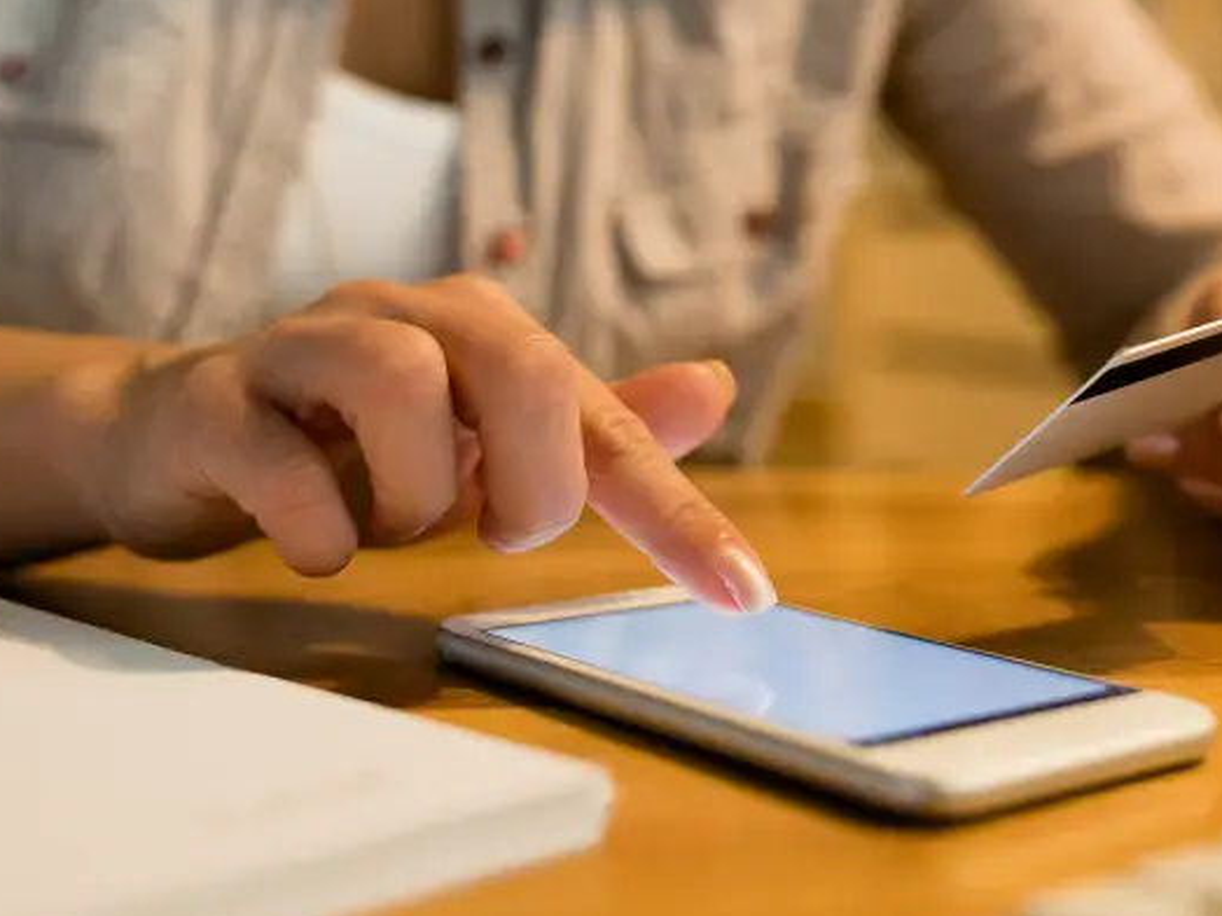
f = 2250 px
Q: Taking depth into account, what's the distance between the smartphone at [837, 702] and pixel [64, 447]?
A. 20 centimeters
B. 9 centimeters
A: A
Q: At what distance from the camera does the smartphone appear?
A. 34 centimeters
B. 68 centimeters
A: A
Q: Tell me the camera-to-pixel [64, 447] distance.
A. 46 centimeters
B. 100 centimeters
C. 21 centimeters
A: A
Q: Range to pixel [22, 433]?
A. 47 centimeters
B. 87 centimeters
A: A
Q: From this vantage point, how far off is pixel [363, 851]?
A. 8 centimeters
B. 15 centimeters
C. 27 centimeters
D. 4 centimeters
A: C
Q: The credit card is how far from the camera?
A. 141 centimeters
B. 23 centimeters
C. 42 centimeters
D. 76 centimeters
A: C
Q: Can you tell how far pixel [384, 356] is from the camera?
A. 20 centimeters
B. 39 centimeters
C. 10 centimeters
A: B
